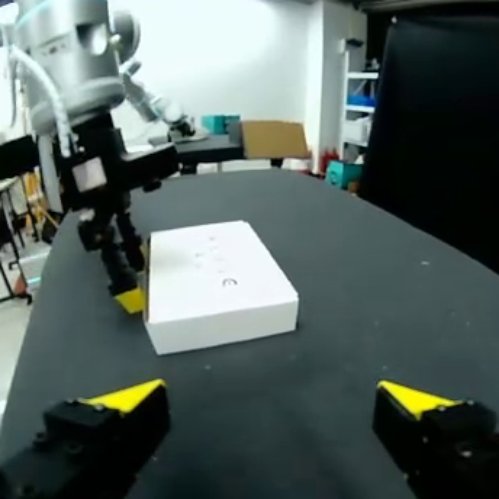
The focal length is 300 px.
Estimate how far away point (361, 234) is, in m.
0.533
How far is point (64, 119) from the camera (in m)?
0.171
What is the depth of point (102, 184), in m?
0.232
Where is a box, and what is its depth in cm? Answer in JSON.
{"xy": [221, 282], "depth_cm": 30.1}
